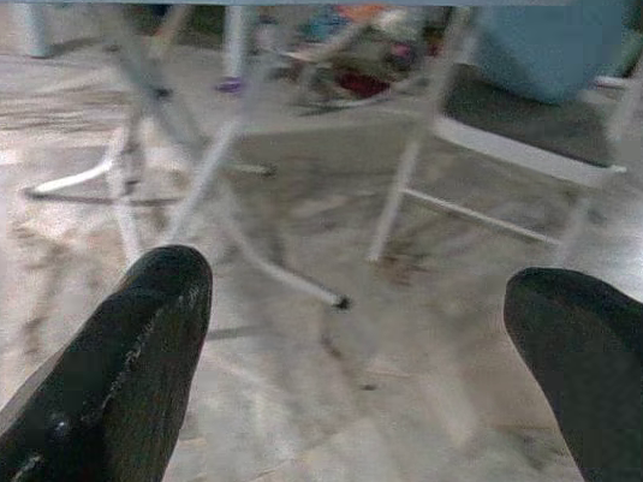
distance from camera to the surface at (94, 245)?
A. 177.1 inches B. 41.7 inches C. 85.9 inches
B.
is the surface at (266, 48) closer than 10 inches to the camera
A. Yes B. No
B.
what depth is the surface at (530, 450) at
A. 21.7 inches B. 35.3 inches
B.
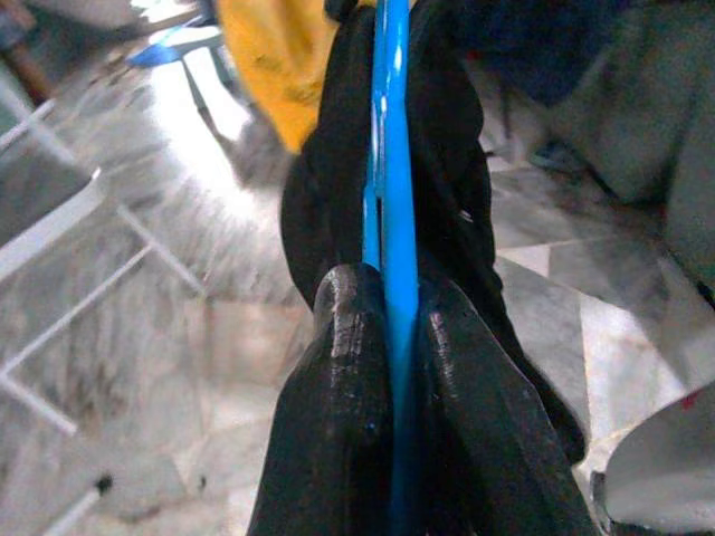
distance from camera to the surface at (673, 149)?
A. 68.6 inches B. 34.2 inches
B.
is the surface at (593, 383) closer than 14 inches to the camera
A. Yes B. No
B.
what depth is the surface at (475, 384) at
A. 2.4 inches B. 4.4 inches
A.
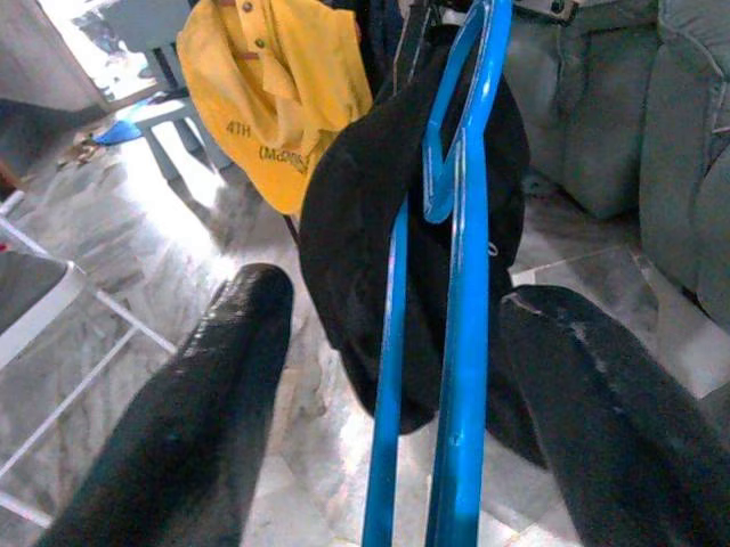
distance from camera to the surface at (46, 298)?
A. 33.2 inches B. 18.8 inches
A.
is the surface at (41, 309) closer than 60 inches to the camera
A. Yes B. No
A.
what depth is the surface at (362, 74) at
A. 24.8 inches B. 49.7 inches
A.
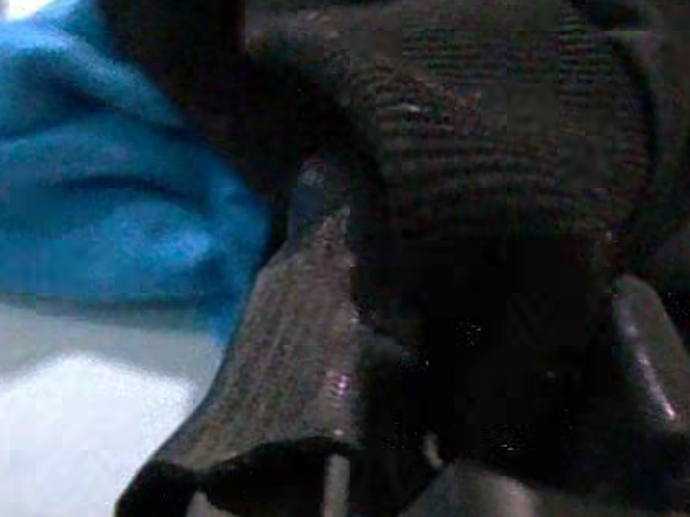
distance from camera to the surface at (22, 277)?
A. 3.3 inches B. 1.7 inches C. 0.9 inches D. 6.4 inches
D.
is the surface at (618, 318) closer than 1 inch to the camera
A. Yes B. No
B.
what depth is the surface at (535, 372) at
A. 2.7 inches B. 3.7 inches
A.
